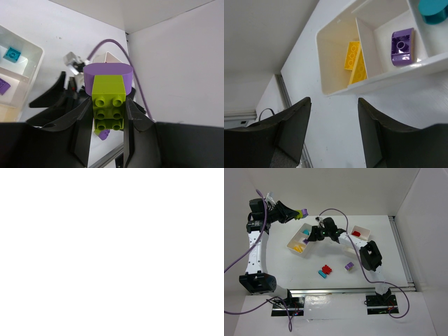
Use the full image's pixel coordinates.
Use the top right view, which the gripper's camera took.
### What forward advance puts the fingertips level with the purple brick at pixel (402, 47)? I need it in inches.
4.3 in

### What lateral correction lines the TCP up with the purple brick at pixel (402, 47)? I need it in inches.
4.3 in to the right

